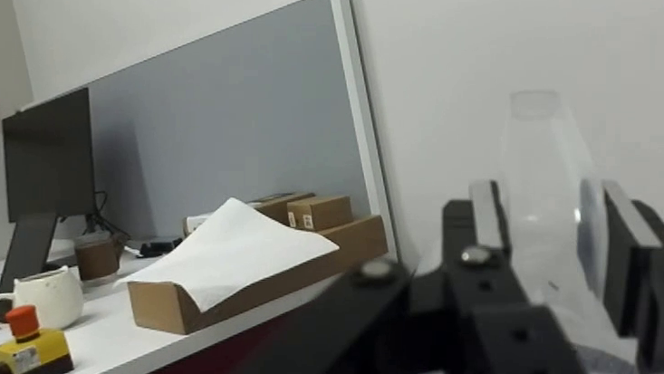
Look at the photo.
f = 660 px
Query: Which lies at the greater depth: the surface at (x=580, y=373) or the surface at (x=158, y=9)?
Result: the surface at (x=158, y=9)
Query: The surface at (x=314, y=260) or the surface at (x=532, y=8): which one is nearer the camera?
Result: the surface at (x=532, y=8)
Query: What's the range from the camera to the surface at (x=41, y=170)?
Result: 197.1 centimeters
Query: What distance is the surface at (x=352, y=249) from the camera at?
Result: 122.1 centimeters
Query: The surface at (x=532, y=8) is how far from the surface at (x=314, y=260)?
Result: 54.7 centimeters
